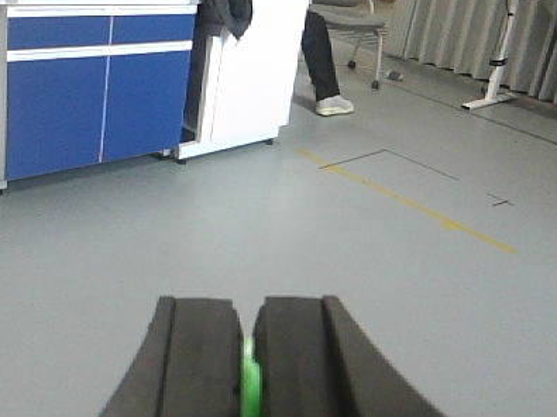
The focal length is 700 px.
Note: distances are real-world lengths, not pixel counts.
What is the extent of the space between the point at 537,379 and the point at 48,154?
170.2 cm

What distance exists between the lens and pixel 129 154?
2.695m

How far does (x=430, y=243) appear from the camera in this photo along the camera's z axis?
263.3 cm

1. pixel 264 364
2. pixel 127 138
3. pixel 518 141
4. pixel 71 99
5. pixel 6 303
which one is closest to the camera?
pixel 264 364

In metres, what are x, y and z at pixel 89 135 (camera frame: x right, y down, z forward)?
(-0.691, -0.265, 2.514)

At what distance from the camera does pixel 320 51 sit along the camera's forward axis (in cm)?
382.1

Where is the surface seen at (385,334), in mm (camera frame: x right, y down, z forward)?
(305, 360, 2047)

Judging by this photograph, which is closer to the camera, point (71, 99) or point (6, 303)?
point (6, 303)

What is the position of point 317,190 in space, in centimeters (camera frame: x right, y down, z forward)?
(16.3, -7.4, 291.0)

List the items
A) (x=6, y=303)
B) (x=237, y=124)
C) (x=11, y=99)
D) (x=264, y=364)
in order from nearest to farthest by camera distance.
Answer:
(x=264, y=364)
(x=6, y=303)
(x=11, y=99)
(x=237, y=124)

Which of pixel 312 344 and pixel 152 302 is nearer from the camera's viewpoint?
pixel 312 344

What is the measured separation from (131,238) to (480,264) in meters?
1.229

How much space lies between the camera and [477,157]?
3631 millimetres

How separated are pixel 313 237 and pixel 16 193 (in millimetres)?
1073

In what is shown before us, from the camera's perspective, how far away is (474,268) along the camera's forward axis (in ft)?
8.258

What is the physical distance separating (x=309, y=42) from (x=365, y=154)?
803 mm

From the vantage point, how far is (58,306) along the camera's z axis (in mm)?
1904

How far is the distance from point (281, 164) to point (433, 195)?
2.216ft

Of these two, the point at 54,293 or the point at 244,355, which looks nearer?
the point at 244,355

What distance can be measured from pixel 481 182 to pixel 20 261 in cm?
212.5

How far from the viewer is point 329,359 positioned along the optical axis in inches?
4.27

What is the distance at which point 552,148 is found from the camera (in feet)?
13.075

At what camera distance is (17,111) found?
2253mm
